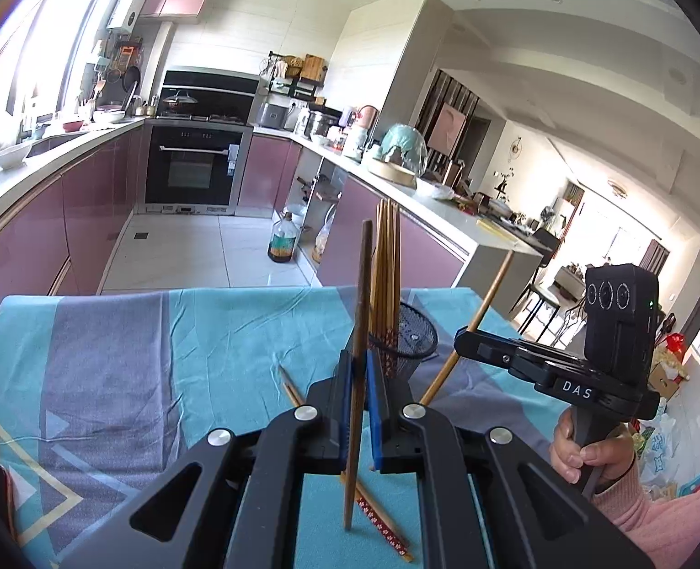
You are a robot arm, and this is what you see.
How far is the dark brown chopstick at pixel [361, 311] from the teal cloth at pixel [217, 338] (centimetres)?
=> 23 cm
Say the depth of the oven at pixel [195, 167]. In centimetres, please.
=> 182 cm
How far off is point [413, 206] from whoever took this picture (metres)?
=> 0.95 m
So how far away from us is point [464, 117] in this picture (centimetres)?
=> 317 cm
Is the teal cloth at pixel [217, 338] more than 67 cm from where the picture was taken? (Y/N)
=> N
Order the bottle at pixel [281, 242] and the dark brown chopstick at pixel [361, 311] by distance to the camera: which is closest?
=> the dark brown chopstick
